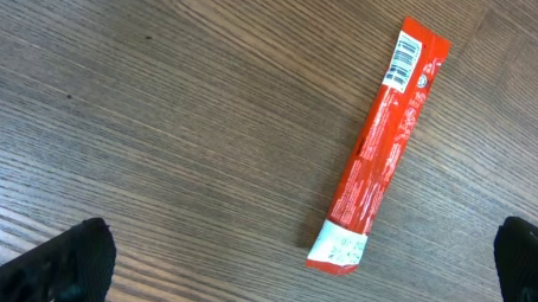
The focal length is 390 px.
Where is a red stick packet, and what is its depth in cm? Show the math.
Position in the image: (420, 53)
Endpoints: (330, 272), (428, 31)
Size in the image = sqrt((428 - 330)^2 + (272 - 31)^2) = 260 px
Physical size: about 15.3 cm
Depth = focal length * physical size / size in the image = 390 * 15.3 / 260 = 22.9 cm
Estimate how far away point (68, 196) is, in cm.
18.8
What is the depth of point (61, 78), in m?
0.180
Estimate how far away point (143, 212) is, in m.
0.200
